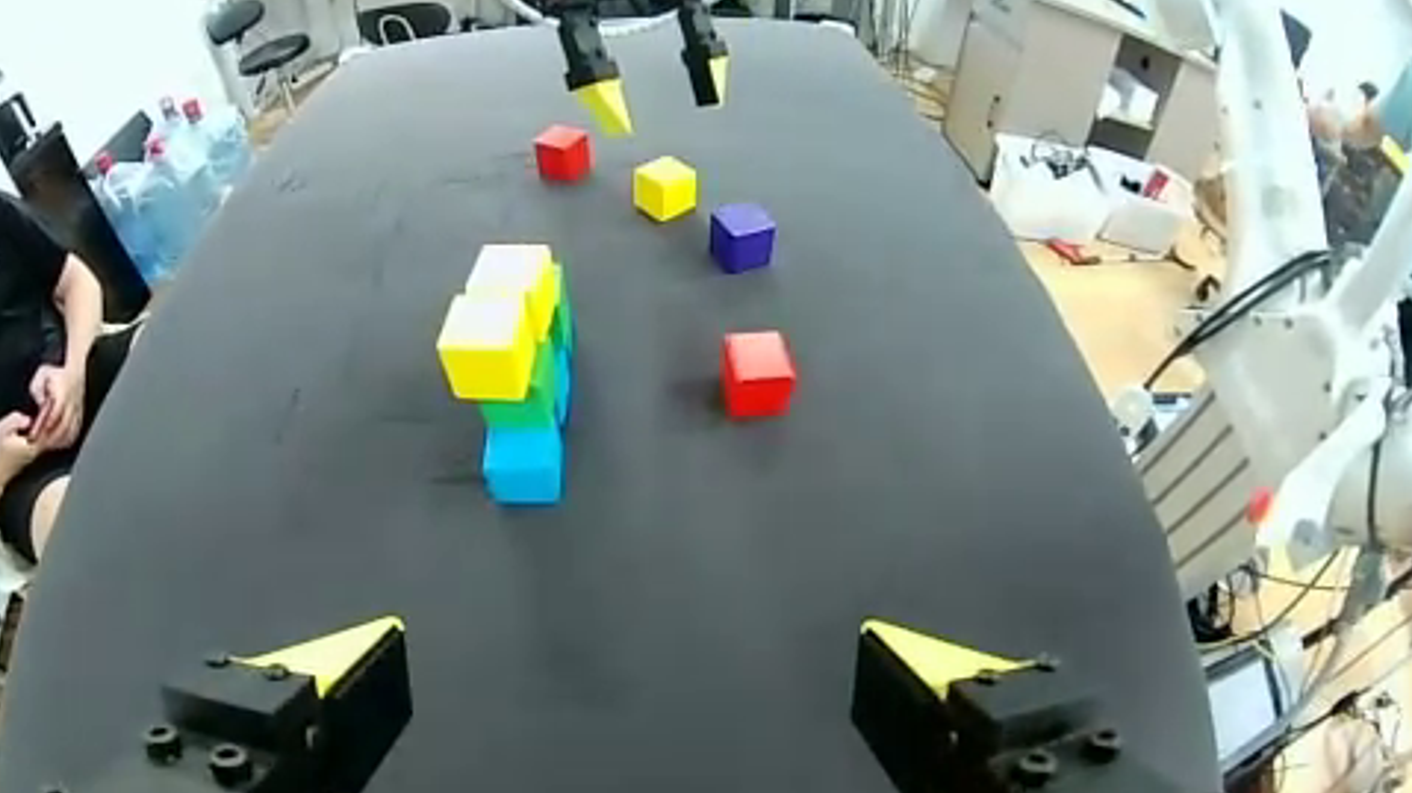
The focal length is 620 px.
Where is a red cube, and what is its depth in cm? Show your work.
Location: (756, 361)
Edge pixels: (759, 331), (759, 417)
Size in pixels = 417 - 331 = 86 px
Physical size ≈ 4.3 cm
Depth = focal length * physical size / size in pixels = 620 * 4.3 / 86 = 31.0 cm
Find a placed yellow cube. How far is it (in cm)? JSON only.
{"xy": [526, 272], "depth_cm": 25.0}
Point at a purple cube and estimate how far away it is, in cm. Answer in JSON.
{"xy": [741, 228], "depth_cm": 36.0}
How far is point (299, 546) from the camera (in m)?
0.273
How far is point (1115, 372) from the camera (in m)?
1.309
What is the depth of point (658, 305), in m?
0.365
